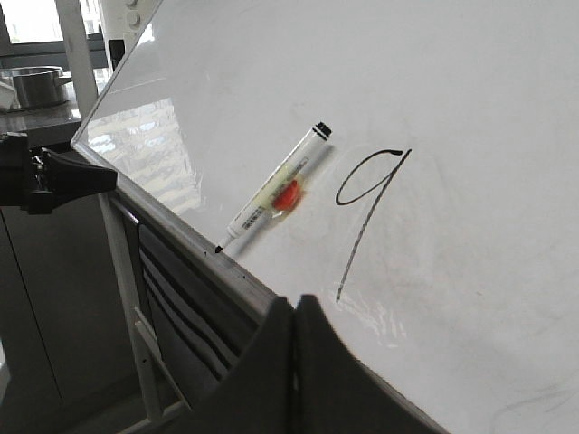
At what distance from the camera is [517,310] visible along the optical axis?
225mm

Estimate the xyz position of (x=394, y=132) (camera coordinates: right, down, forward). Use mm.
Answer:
(75, -55, 324)

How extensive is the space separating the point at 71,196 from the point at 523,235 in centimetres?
39.2

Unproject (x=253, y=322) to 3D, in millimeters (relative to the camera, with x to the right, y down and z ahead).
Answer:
(-31, 92, 354)

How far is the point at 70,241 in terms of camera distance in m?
1.090

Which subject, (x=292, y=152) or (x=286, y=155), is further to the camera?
(x=286, y=155)

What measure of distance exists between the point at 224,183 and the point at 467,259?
0.855 feet

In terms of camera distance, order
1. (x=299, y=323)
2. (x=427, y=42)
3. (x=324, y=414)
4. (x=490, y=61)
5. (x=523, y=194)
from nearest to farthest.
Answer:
(x=324, y=414) < (x=299, y=323) < (x=523, y=194) < (x=490, y=61) < (x=427, y=42)

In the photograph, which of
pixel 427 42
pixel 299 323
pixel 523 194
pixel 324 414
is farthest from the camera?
pixel 427 42

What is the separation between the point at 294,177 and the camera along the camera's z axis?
0.362 metres

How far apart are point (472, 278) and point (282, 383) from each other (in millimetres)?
200

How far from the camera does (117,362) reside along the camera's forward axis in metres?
1.259

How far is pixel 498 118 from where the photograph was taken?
0.275 metres

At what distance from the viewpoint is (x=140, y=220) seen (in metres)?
0.554

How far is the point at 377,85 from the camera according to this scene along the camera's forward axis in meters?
0.356

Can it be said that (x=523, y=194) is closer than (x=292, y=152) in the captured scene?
Yes

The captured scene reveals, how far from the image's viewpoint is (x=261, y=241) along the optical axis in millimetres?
374

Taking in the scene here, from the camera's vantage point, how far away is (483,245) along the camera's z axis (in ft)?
0.819

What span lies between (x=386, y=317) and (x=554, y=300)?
9.0 cm

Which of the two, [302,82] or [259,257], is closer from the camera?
[259,257]

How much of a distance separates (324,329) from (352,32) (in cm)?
36.5

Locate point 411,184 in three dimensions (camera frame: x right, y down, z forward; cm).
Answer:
(7.9, -1.5, 29.7)

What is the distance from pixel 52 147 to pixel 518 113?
0.918 meters
